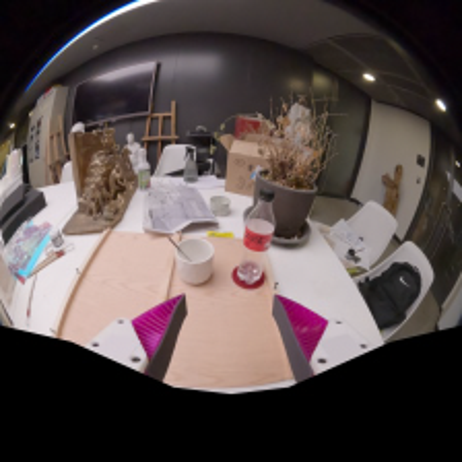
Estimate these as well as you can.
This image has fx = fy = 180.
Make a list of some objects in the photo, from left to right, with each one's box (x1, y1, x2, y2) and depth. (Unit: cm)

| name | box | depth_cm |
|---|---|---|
| wooden board | [58, 233, 175, 344] | 41.4 |
| bronze sculpture | [64, 128, 136, 235] | 63.3 |
| wooden easel | [142, 101, 179, 163] | 206.1 |
| white chair | [153, 144, 190, 177] | 169.2 |
| wooden board | [165, 237, 293, 388] | 32.5 |
| white cup | [175, 239, 214, 285] | 46.0 |
| cardboard box | [225, 140, 268, 196] | 82.7 |
| plastic bottle with red label | [237, 190, 276, 287] | 33.4 |
| gray plant pot | [254, 171, 318, 239] | 54.3 |
| white chair | [346, 200, 398, 266] | 106.0 |

